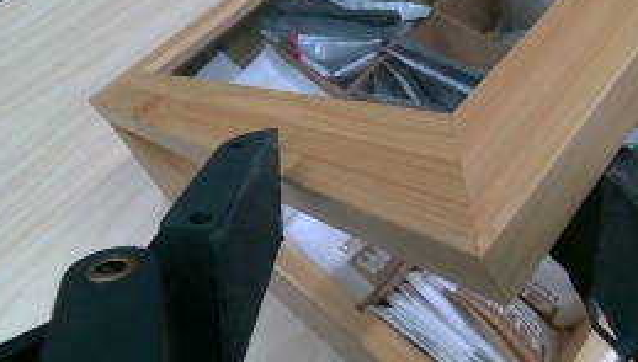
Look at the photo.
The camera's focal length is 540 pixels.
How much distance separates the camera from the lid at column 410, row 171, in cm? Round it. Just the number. 10
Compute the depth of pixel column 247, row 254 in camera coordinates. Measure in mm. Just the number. 85
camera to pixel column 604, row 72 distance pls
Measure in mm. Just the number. 88
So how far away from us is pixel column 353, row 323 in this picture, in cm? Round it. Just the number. 19
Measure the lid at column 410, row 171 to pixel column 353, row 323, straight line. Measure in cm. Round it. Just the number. 11
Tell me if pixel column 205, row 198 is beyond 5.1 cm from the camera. Yes.
